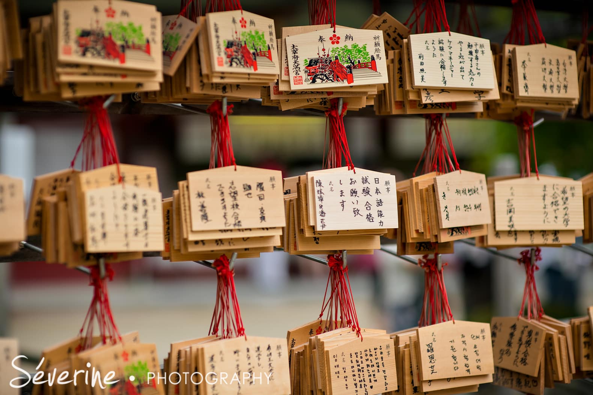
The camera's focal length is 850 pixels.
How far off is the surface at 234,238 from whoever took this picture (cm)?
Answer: 113.6 cm
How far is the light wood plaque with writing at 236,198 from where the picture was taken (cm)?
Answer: 112.1 cm
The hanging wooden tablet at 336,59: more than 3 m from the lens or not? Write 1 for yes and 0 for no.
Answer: 0
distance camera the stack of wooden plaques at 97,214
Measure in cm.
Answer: 102.2 cm
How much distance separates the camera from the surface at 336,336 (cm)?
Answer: 119.2 cm
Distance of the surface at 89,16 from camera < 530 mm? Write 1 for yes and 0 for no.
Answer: 0
